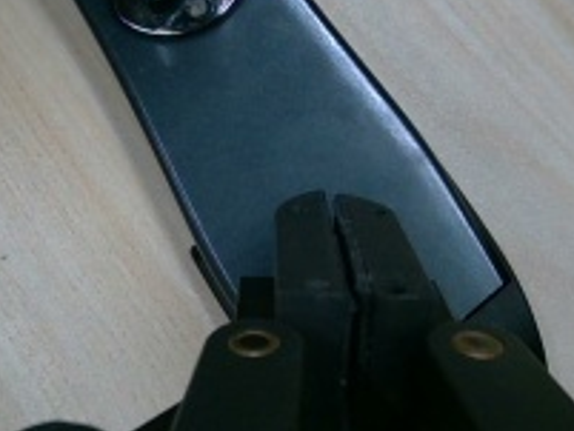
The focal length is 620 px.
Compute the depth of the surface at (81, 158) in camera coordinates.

13 centimetres

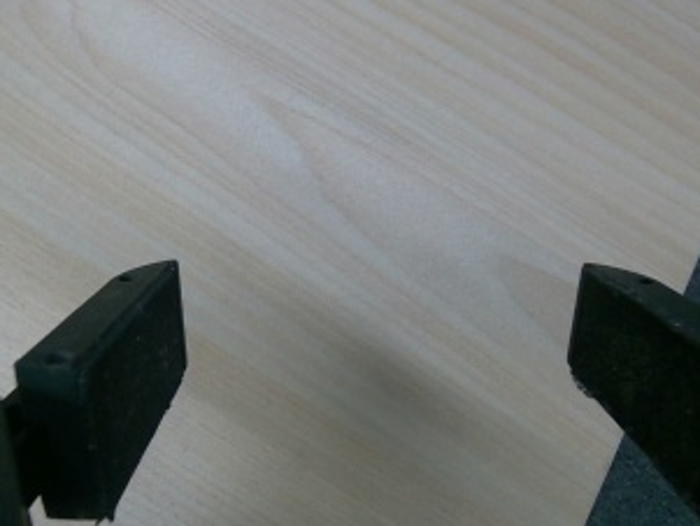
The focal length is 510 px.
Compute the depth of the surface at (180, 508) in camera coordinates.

13 centimetres

